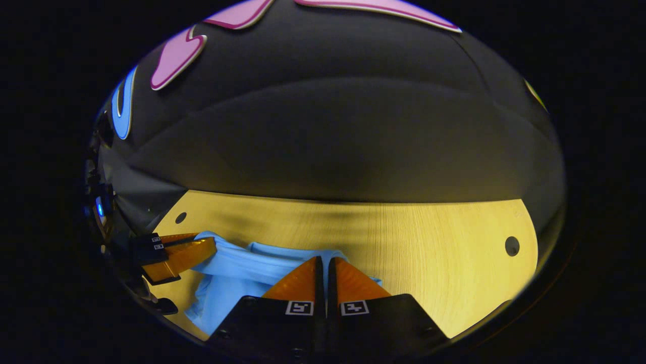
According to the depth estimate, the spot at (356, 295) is 75 millimeters from the camera.
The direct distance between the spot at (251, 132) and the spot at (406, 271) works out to 298 millimeters.
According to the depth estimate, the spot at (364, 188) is 256 millimeters from the camera.
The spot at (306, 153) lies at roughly 205 millimeters from the camera.
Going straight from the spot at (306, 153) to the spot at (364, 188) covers 116 millimeters.
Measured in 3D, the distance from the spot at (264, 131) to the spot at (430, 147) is 201 millimeters.
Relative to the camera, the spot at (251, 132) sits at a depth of 180 millimeters.
